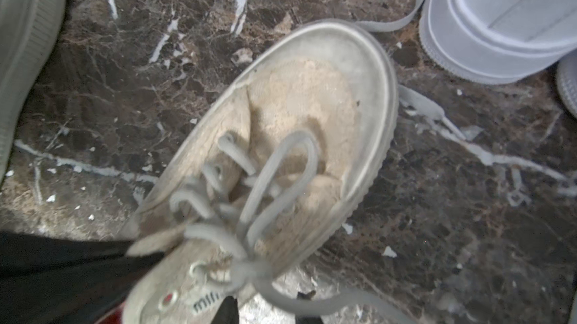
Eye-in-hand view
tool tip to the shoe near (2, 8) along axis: 14 cm.
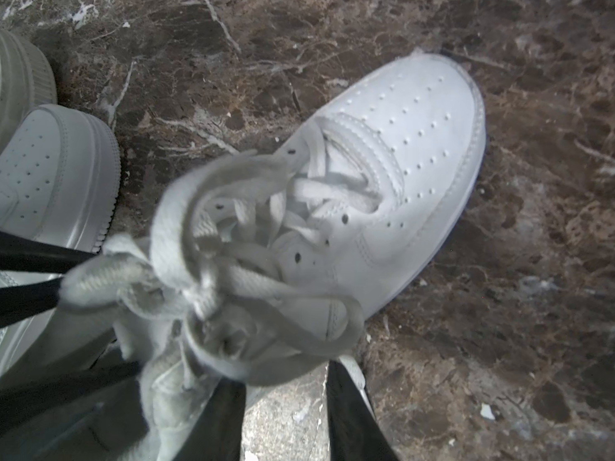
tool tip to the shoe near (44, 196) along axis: 11 cm.
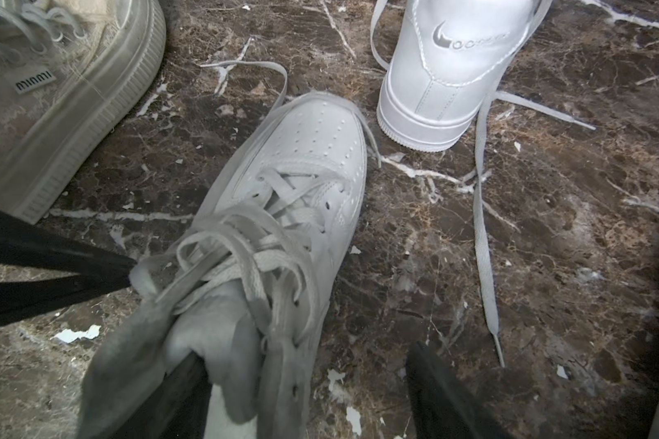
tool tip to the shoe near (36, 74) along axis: 15 cm.
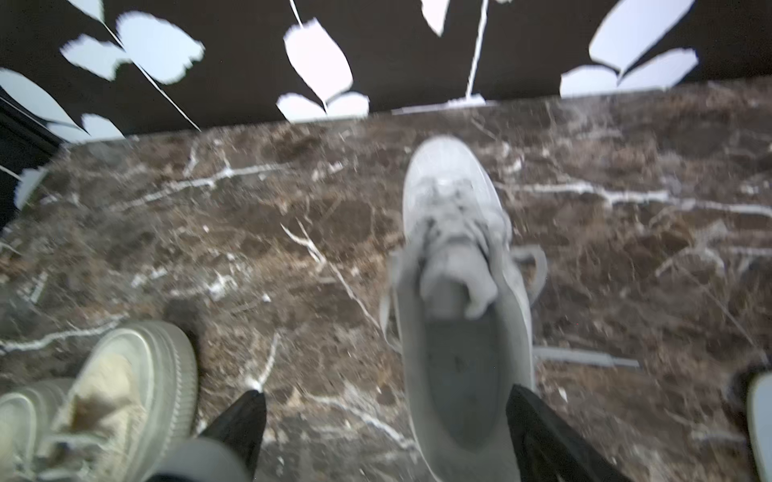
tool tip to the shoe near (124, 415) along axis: 7 cm.
